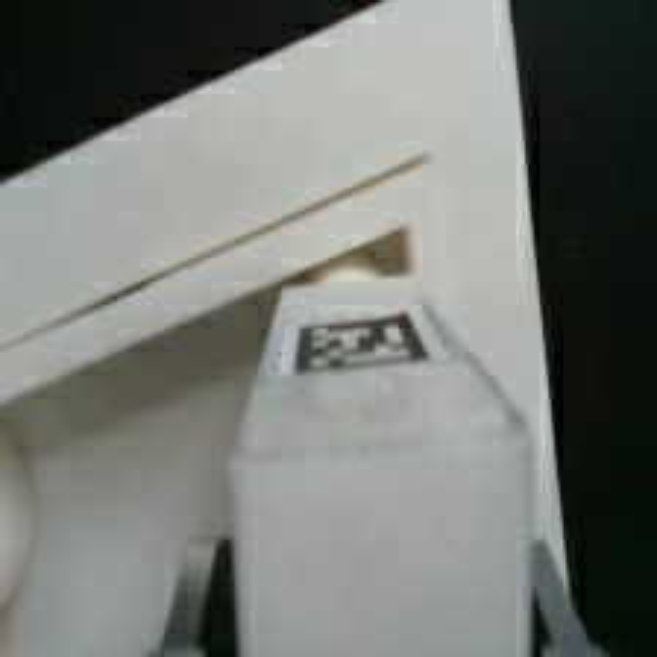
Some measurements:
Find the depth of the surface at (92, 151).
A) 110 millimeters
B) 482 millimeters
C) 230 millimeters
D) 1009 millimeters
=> A) 110 millimeters
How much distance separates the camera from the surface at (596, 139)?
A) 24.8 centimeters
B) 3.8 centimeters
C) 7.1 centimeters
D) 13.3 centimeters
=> D) 13.3 centimeters
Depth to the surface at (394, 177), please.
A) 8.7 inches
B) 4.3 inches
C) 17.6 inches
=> B) 4.3 inches
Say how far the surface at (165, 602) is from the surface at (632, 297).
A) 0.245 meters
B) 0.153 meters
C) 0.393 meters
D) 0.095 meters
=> B) 0.153 meters
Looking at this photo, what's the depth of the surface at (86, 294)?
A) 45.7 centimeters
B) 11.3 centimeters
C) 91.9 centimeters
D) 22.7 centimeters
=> B) 11.3 centimeters
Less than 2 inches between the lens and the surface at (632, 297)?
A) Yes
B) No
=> B) No
